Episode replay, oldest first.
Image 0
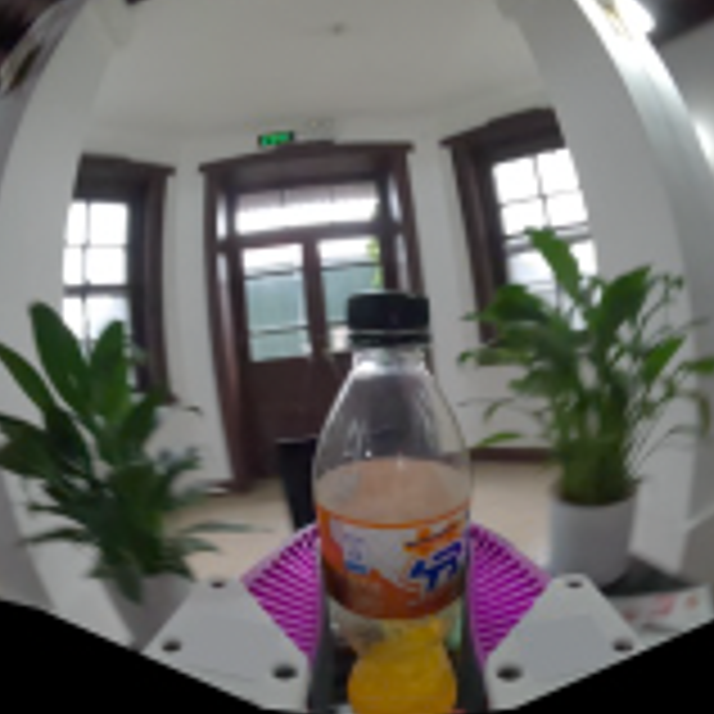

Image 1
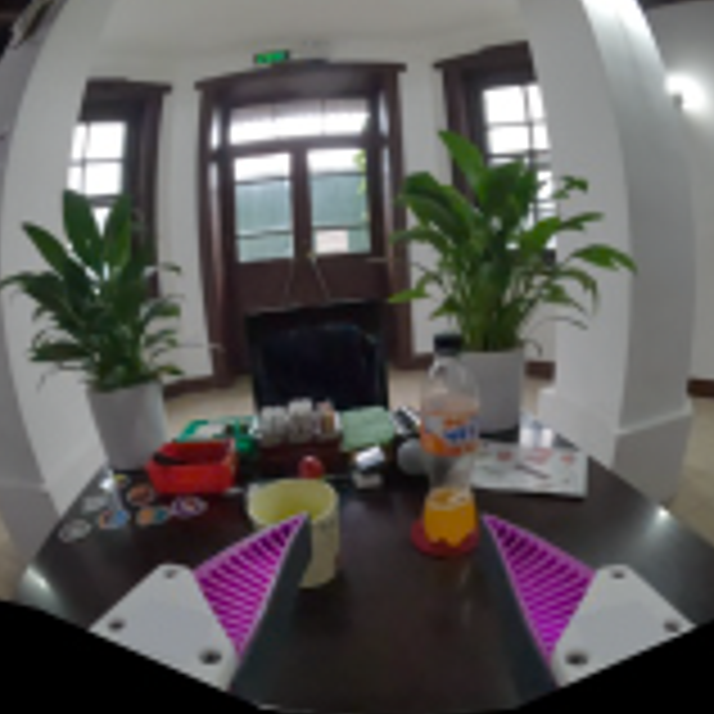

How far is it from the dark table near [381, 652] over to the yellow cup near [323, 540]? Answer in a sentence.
The distance from the dark table near [381, 652] to the yellow cup near [323, 540] is 0.4 feet.
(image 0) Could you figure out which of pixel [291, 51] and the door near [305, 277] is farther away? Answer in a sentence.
Between the door near [305, 277] and pixel [291, 51], the one that lies farther from the camera is the door near [305, 277].
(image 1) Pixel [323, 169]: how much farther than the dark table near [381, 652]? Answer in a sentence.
Measured from the camera, pixel [323, 169] sits behind the dark table near [381, 652] by 10.7 feet.
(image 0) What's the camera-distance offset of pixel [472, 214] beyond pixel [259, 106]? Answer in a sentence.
Pixel [472, 214] is more remote from the camera than pixel [259, 106] by 1.5 feet.
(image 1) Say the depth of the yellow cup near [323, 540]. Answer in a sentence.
The distance from the camera to the yellow cup near [323, 540] is 1.2 feet.
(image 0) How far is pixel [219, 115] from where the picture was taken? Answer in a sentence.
The scene depth at pixel [219, 115] is 9.3 feet.
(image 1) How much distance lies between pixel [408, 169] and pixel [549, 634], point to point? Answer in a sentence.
The vector from pixel [408, 169] to pixel [549, 634] has a length of 12.1 feet.
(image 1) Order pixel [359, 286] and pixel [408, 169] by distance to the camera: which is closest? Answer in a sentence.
Depth-wise, of pixel [359, 286] and pixel [408, 169], the nearer is pixel [408, 169].
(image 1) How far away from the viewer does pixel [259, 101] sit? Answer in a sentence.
Measured from the camera, pixel [259, 101] is 10.9 feet away.
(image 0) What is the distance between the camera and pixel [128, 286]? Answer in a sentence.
The range from the camera to pixel [128, 286] is 10.1 feet.
